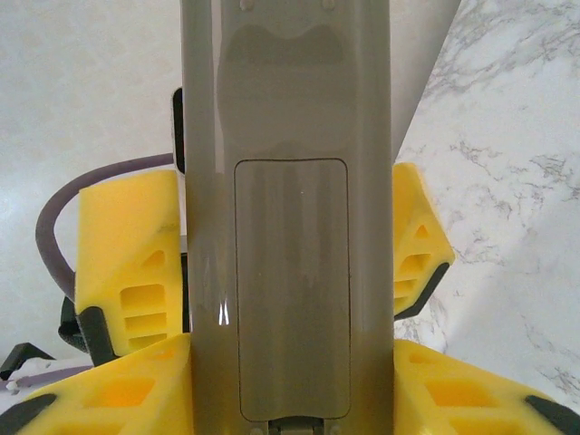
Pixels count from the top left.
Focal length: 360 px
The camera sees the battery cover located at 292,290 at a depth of 0.08 meters.
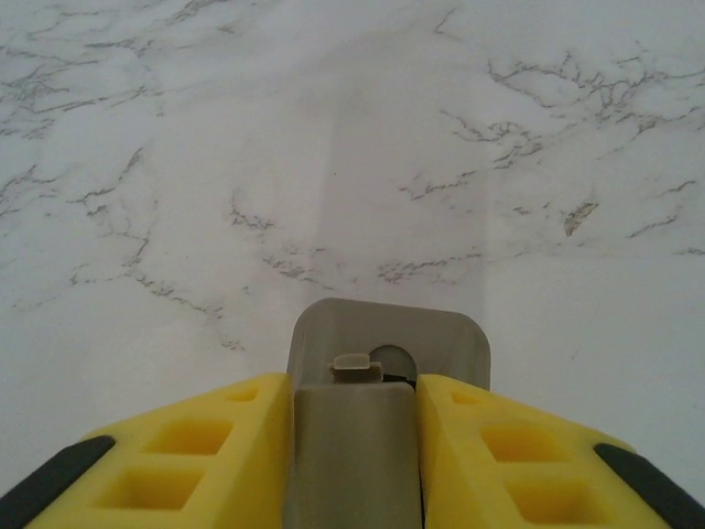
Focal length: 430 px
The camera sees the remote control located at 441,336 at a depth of 0.10 meters.
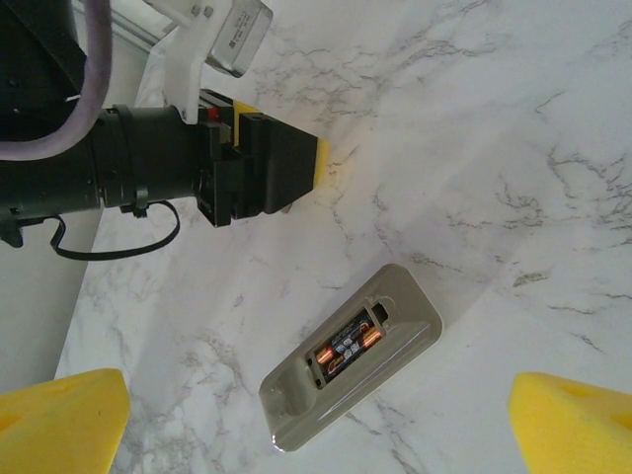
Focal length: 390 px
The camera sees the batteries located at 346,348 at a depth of 0.21 meters.
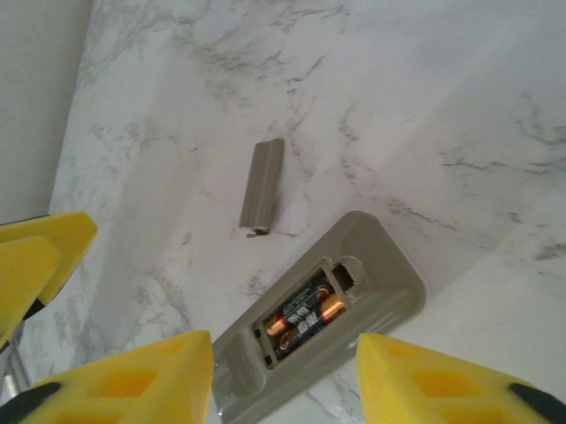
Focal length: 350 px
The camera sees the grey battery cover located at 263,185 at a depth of 0.20 meters.
